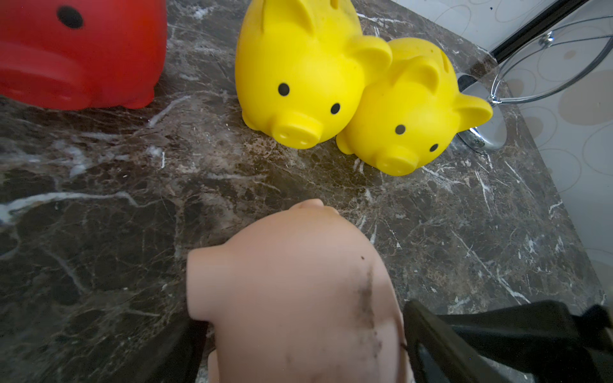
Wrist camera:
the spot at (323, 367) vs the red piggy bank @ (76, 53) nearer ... spot at (323, 367)
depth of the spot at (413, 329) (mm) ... 87
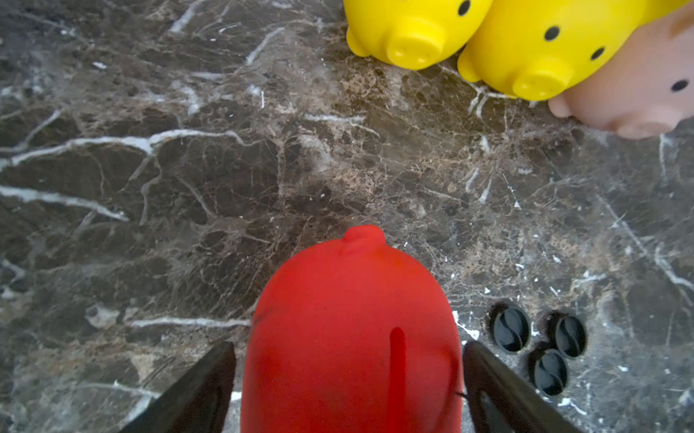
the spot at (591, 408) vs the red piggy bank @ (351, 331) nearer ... red piggy bank @ (351, 331)
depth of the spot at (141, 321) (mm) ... 153
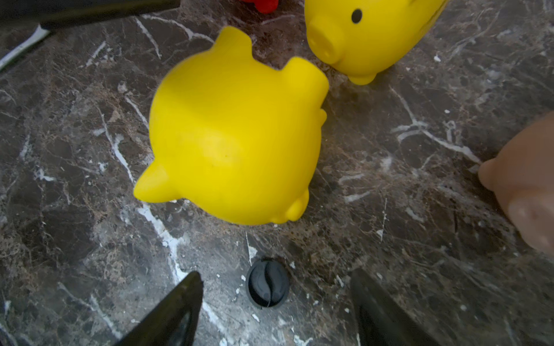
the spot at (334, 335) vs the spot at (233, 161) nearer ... spot at (233, 161)
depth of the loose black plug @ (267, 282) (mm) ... 163
